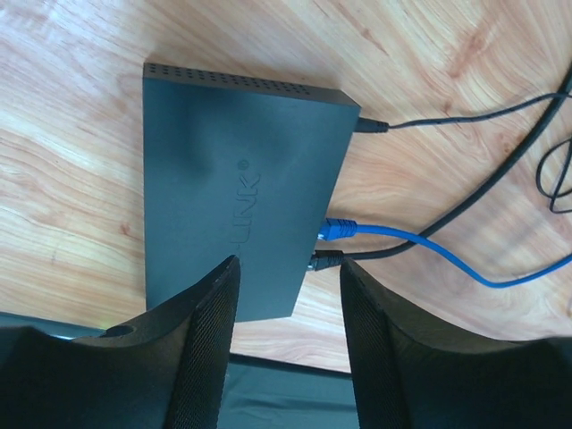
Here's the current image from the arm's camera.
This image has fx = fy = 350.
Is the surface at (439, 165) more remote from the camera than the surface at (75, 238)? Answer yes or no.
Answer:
yes
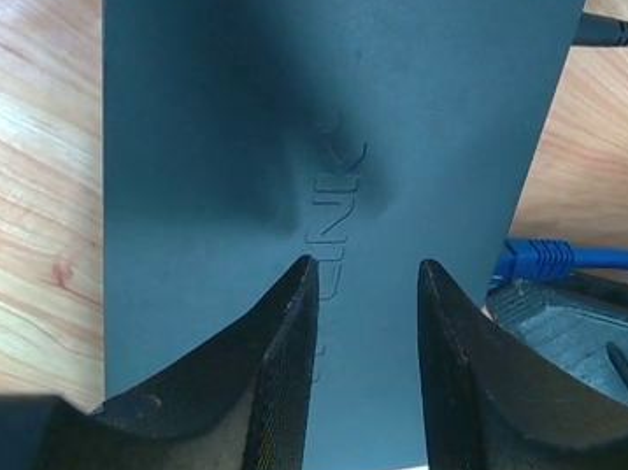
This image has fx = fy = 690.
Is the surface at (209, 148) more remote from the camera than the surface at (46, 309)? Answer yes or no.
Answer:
no
